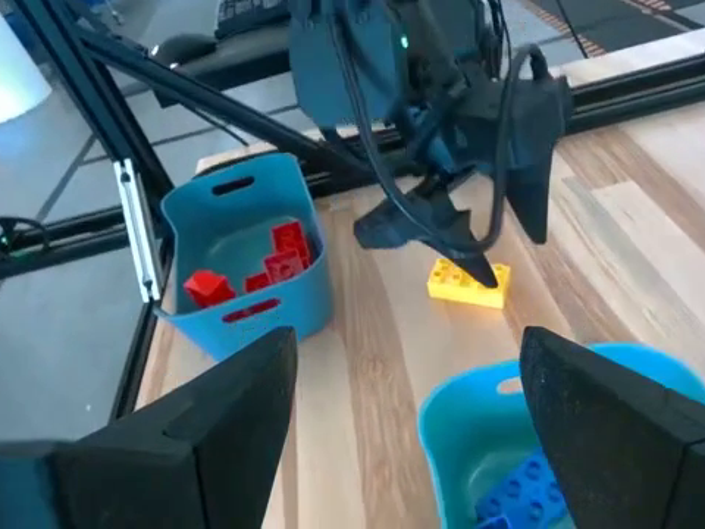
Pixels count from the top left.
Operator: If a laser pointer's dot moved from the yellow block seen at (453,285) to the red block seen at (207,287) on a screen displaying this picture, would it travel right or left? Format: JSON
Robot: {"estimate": "left"}
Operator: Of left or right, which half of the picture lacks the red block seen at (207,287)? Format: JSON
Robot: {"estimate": "right"}
